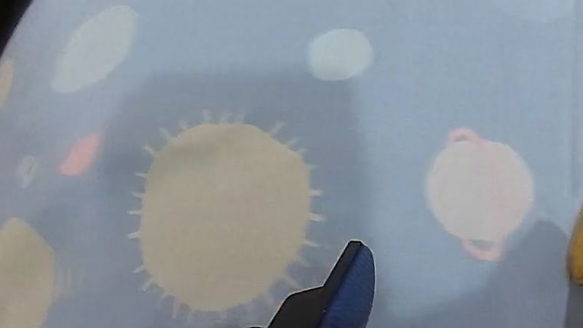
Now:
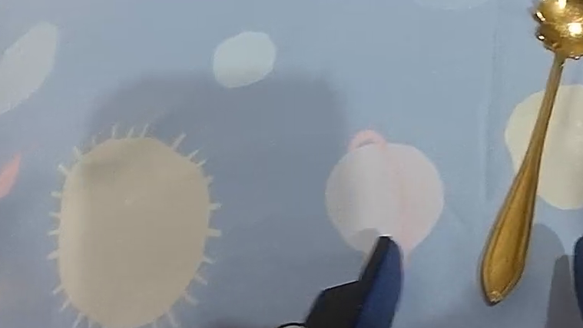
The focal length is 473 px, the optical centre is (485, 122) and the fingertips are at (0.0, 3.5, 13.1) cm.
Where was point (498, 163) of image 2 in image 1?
[581, 163]
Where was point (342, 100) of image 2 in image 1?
[433, 99]
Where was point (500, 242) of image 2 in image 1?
out of view
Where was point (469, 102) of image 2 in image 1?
[554, 107]
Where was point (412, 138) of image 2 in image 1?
[505, 137]
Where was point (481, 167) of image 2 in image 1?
[567, 166]
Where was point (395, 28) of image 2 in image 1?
[483, 35]
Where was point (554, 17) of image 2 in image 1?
out of view
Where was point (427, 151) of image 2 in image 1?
[518, 150]
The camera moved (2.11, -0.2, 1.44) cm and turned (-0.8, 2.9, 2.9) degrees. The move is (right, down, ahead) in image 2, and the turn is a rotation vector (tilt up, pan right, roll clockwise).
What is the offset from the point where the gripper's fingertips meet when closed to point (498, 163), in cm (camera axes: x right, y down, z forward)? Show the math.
In image 1: (581, 163)
Lens distortion: small
Corrected for the turn = (581, 163) rotated by (0.8, -2.9, -2.9) degrees = (558, 152)
Parallax in x = 558 - 498 = 60 px
Pixels from centre = 558 - 485 = 73 px
Depth = (focal length * move right - pixels from centre * move ahead) / parallax = (473 * 2.11 - 73 * 1.44) / 60 = (998.03 - 105.12) / 60 = 892.91 / 60 = 14.9 cm
Right of the camera = (x - centre x) * depth / focal length = (498 - 485) * 14.9 / 473 = 0.4 cm
Down from the camera = (y - centre y) * depth / focal length = (163 - 122) * 14.9 / 473 = 1.3 cm
Offset = (right, down, depth) - fingertips = (0.4, 1.3, 14.9) - (0.0, 3.5, 13.1) = (0.4, -2.2, 1.8) cm
Between the fingers? no
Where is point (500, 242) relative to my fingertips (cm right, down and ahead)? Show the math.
In image 1: out of view, so can't triangulate
Estimated depth ≈ 13.1 cm
Right of the camera = (x - centre x) * depth / focal length = (500 - 485) * 13.1 / 473 = 0.4 cm
Down from the camera = (y - centre y) * depth / focal length = (242 - 122) * 13.1 / 473 = 3.3 cm
Offset = (right, down, depth) - fingertips = (0.4, 3.3, 13.1) - (0.0, 3.5, 13.1) = (0.4, -0.2, 0.0) cm
Between the fingers? yes
